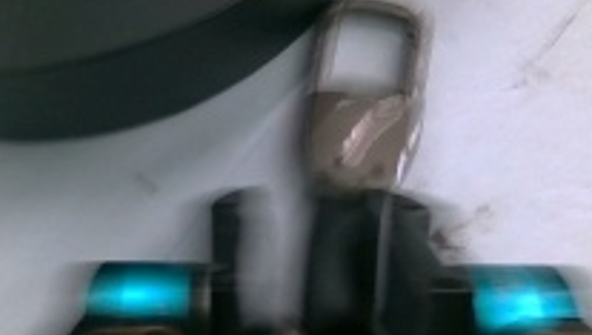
Q: Find the metal clip. Give the pixel, then the depth in centimetres.
A: column 364, row 95, 11.9cm
Q: what depth is pixel column 301, row 204 at
A: 10.6cm from the camera.
Q: How far do you reckon pixel column 398, row 35 is from pixel column 130, row 30?
A: It's about 5.4cm.
